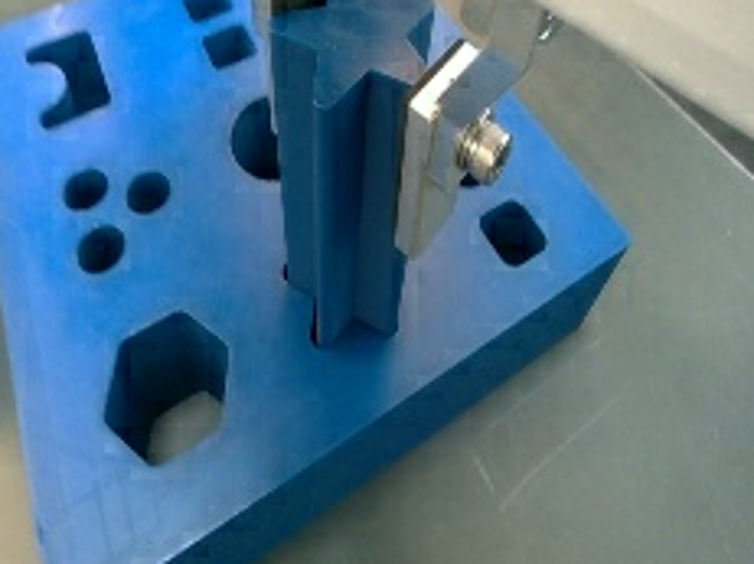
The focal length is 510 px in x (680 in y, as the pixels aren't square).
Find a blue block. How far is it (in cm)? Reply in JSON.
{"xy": [141, 265], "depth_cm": 19.2}
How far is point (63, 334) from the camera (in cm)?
18.2
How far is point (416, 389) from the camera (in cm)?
17.2
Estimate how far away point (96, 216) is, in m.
0.207
